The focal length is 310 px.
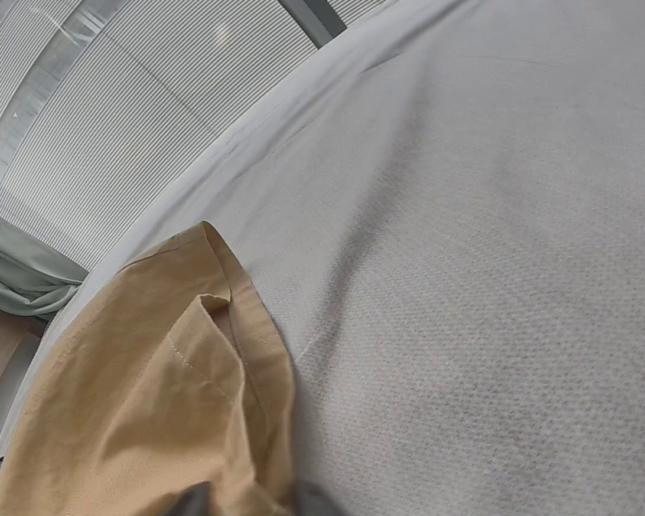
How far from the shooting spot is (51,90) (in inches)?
30.52

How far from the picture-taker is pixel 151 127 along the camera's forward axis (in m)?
0.97

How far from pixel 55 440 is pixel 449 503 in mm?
200

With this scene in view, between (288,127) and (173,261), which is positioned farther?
(288,127)

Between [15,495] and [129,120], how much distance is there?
1.17 meters

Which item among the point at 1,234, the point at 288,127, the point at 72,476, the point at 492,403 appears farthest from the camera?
the point at 1,234

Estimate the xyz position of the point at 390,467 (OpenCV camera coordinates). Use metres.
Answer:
(0.023, 0.061, 0.080)

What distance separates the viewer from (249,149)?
0.47m

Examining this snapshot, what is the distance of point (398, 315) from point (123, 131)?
1.19 meters

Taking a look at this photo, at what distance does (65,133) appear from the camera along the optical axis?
0.86 meters

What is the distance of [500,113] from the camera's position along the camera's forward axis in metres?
0.17

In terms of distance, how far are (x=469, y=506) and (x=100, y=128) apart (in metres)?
1.29

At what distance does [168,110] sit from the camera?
37.92 inches

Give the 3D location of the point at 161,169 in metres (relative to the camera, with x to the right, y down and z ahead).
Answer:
(-0.575, -0.353, 1.038)

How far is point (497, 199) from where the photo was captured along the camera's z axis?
131mm

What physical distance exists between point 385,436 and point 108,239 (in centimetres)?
133.8

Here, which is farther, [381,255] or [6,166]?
[6,166]

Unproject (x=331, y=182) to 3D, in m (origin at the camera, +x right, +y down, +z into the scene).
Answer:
(0.007, -0.055, 0.228)

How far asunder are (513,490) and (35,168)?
1.44 metres

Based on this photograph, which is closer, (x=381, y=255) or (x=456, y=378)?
(x=456, y=378)

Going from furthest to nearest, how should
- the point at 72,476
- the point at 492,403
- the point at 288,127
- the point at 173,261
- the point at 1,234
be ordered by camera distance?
1. the point at 1,234
2. the point at 288,127
3. the point at 173,261
4. the point at 72,476
5. the point at 492,403

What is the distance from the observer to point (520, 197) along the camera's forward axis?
0.12 m

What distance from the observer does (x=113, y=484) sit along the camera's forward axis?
0.09 meters
